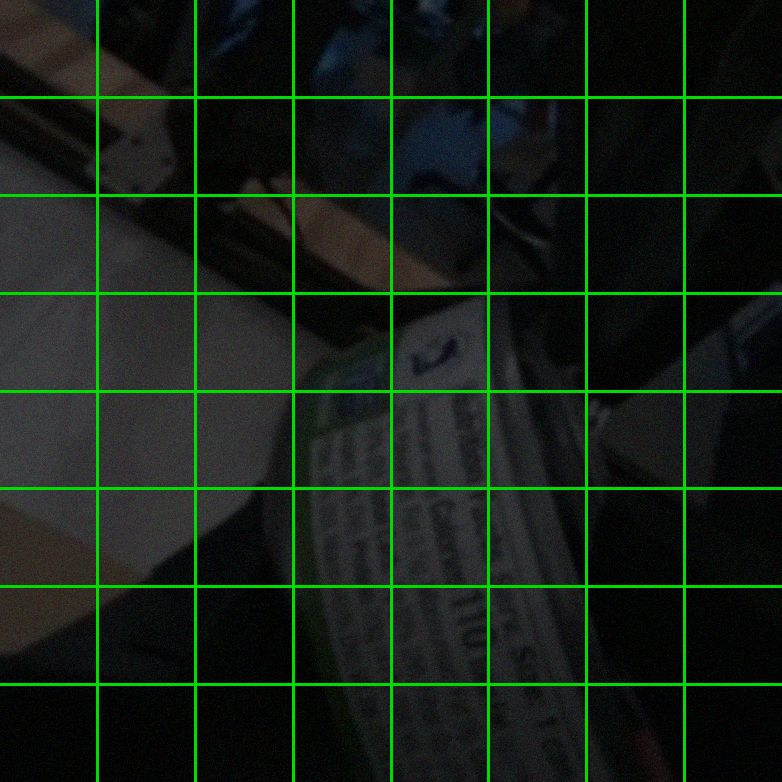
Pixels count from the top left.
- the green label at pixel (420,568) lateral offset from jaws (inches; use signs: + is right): -0.2
